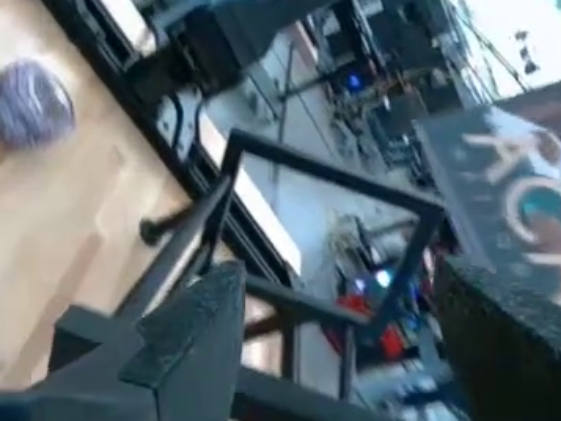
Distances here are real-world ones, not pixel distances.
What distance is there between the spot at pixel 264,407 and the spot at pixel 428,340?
3487 mm

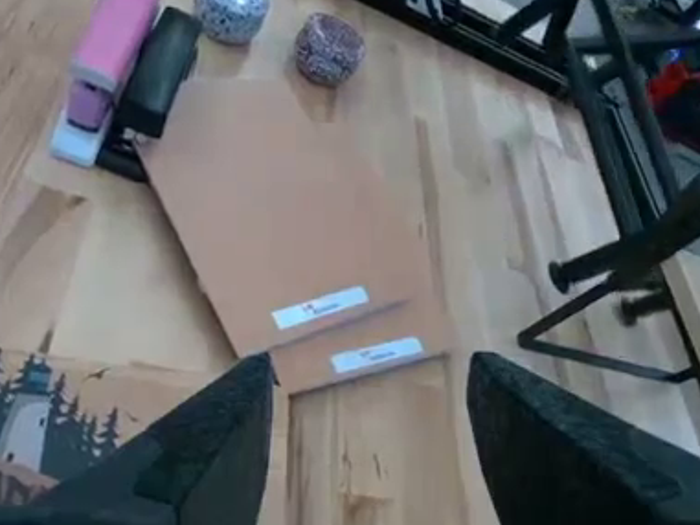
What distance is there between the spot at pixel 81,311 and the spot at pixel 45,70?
193 mm

